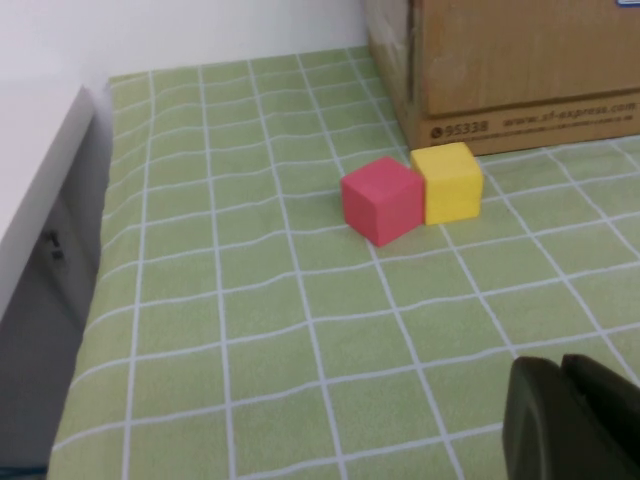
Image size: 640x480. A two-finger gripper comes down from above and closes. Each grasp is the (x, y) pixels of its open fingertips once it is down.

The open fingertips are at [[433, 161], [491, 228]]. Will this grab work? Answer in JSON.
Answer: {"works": false, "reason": "blocked"}

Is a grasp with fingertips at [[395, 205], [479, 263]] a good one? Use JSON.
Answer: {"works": false, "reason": "finger_hits_object"}

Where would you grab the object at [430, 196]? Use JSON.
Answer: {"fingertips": [[334, 195], [393, 255]]}

